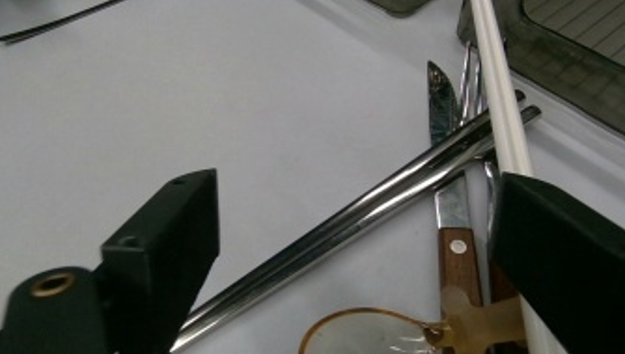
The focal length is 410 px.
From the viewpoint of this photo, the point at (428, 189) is 6.8 inches away.
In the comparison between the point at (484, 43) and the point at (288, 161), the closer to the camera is the point at (484, 43).
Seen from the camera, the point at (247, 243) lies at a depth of 6.9 inches.
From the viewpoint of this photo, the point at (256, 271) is 6.5 inches away.
